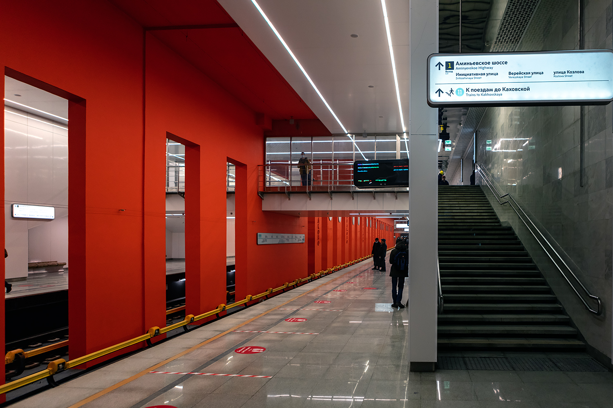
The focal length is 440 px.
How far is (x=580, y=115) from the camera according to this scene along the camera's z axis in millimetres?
6215

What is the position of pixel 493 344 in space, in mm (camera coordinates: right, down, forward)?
(2625, 1975, 6258)

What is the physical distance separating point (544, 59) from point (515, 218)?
673 centimetres

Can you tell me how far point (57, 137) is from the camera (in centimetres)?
1540

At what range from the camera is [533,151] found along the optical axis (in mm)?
8656

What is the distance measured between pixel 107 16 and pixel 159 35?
1310mm

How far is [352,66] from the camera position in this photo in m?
8.60

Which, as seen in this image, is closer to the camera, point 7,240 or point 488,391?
point 488,391

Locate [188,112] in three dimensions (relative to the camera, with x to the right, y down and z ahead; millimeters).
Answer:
(-2455, -1895, 9227)

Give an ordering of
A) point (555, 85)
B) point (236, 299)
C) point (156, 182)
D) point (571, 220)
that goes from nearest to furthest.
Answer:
point (555, 85) → point (571, 220) → point (156, 182) → point (236, 299)

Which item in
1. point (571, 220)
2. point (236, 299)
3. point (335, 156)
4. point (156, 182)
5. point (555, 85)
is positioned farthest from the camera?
point (335, 156)

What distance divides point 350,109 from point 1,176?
27.9 ft

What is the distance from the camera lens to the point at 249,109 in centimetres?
1313

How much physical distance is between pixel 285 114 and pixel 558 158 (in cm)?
880

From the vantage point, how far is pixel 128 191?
7172 mm

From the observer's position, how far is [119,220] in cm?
695

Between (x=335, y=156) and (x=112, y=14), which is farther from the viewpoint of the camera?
(x=335, y=156)

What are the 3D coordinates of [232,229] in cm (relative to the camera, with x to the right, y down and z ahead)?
(-425, 145, 2559)

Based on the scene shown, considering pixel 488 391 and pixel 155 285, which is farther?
pixel 155 285

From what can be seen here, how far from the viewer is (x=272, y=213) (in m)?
14.9

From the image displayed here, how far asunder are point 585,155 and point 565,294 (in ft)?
7.16

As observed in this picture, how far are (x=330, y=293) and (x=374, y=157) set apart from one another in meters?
5.18

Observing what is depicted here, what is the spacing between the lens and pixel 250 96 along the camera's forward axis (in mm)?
12008
